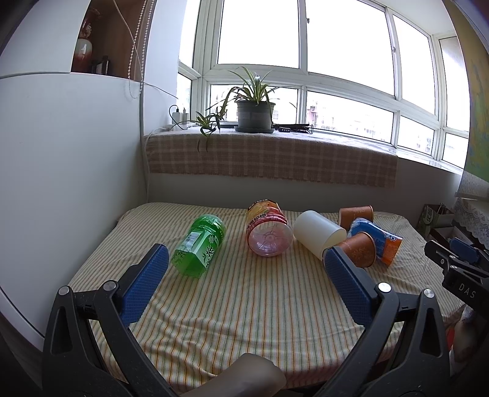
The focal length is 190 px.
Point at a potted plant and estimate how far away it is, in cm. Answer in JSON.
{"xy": [253, 114], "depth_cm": 61.4}
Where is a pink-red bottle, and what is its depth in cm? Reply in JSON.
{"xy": [267, 227], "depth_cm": 31.8}
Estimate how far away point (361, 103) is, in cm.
114.7
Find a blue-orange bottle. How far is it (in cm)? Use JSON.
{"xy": [377, 238], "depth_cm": 30.3}
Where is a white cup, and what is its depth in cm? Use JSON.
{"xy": [318, 233], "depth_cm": 31.7}
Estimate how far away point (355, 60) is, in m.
1.020
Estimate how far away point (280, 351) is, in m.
0.166
